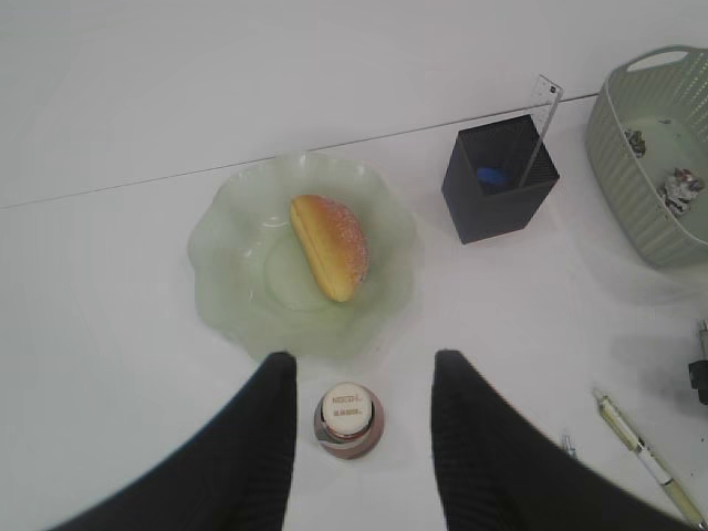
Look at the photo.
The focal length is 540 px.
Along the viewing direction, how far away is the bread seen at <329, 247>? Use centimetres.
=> 50.5 cm
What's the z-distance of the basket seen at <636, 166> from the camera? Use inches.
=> 19.9 in
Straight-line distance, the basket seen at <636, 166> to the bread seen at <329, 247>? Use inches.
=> 11.5 in
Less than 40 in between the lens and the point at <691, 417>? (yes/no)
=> Yes
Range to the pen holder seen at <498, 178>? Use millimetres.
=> 554 mm
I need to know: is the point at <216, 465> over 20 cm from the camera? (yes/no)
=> No
